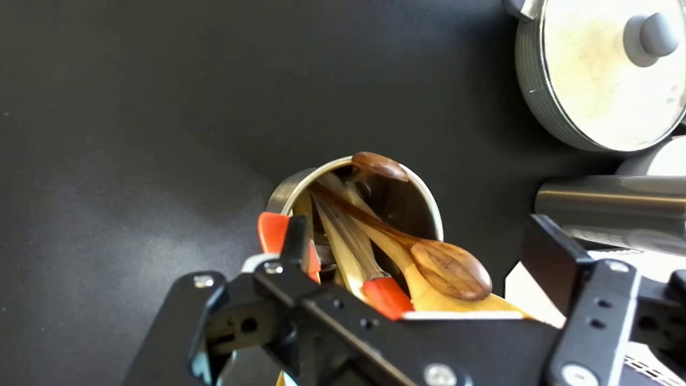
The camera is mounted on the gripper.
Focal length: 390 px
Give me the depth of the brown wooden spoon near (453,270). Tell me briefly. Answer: About 30.6 cm.
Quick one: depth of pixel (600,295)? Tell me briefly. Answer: It's about 9.6 cm away.
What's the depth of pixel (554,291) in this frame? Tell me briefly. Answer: About 13.6 cm from the camera.
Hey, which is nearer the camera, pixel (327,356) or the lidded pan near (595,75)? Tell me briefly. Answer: Looks like pixel (327,356).
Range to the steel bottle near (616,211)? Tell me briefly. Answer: The steel bottle near (616,211) sits about 45.3 cm away.
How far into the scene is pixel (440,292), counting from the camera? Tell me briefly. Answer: Somewhere near 31.0 cm.
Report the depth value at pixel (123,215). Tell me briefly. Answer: Looks like 40.9 cm.
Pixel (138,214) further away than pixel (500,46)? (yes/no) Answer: No.
